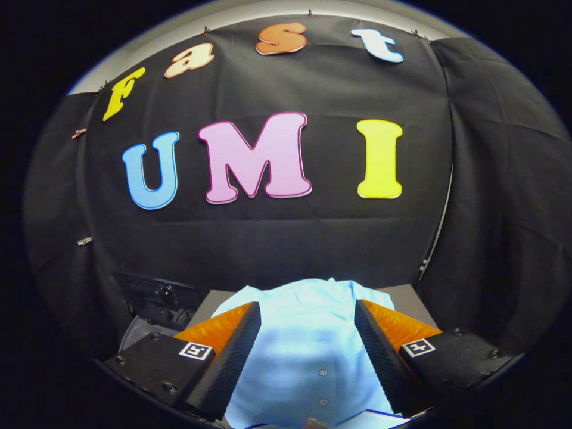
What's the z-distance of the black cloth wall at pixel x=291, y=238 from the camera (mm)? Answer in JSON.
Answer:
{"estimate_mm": 635}
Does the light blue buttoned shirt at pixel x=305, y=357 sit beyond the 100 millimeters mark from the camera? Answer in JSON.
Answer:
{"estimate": true}
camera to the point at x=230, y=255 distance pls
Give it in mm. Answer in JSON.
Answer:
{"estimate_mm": 671}
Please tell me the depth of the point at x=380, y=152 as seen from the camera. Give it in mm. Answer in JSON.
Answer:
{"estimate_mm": 527}
